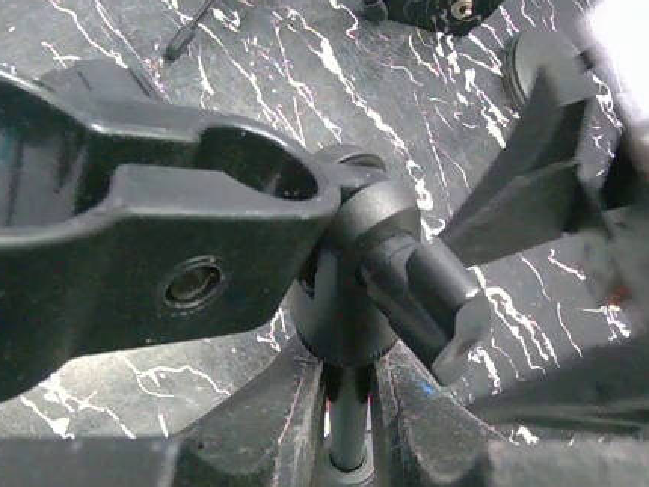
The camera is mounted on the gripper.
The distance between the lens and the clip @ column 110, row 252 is 2.5 inches.
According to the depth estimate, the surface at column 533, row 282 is 19.1 inches from the camera.
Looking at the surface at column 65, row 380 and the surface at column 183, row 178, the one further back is the surface at column 65, row 380.
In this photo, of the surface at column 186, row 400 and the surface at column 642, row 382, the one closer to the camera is the surface at column 642, row 382.
